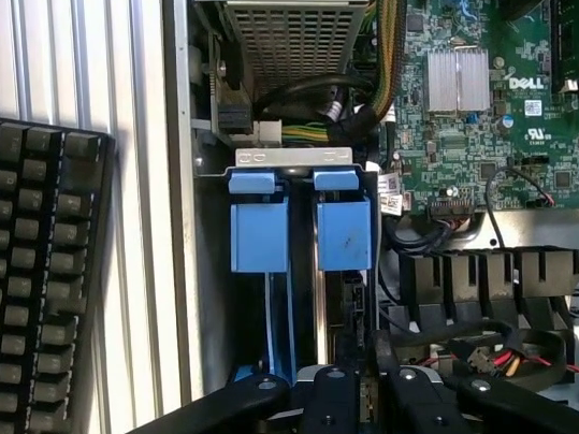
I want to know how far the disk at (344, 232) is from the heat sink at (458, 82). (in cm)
19 centimeters
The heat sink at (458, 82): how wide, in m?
0.04 meters
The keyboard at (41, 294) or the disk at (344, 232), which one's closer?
the disk
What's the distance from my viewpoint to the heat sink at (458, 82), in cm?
30 centimeters
